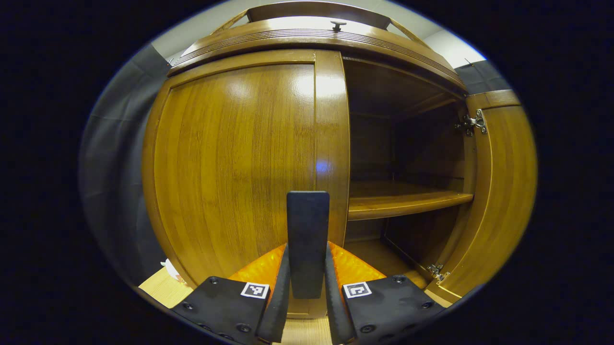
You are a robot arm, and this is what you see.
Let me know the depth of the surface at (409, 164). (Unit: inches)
15.7 inches from the camera.
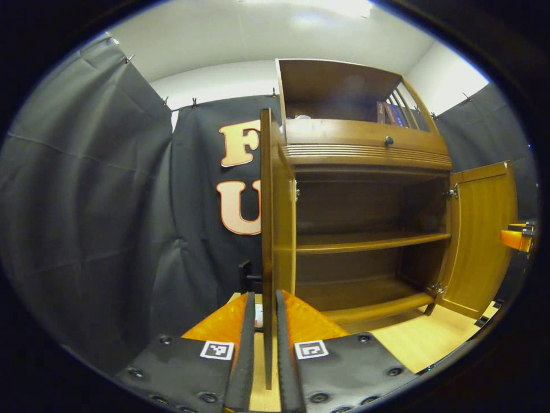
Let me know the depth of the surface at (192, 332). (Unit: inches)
2.7 inches from the camera.
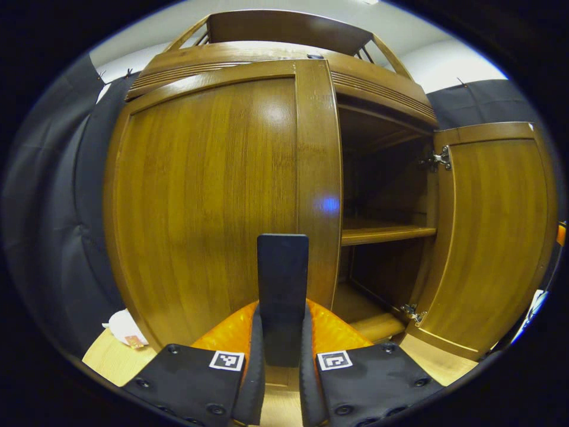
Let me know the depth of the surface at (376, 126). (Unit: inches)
12.2 inches from the camera.
